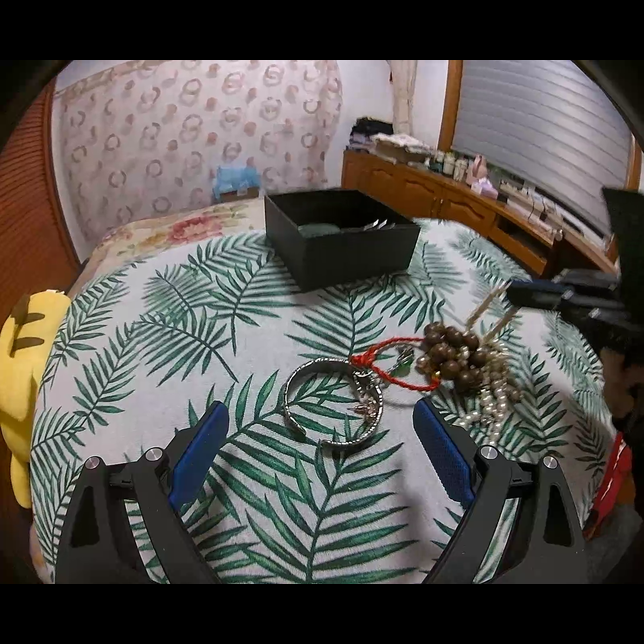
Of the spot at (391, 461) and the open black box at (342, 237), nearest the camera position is the spot at (391, 461).
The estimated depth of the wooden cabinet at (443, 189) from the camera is 117cm.
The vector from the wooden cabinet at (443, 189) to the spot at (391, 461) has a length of 156cm.
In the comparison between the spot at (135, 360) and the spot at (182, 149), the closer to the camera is the spot at (135, 360).
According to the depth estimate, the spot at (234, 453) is 12cm from the camera.
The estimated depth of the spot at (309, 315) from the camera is 20cm.
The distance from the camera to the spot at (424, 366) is 17cm.
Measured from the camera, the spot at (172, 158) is 124cm away.
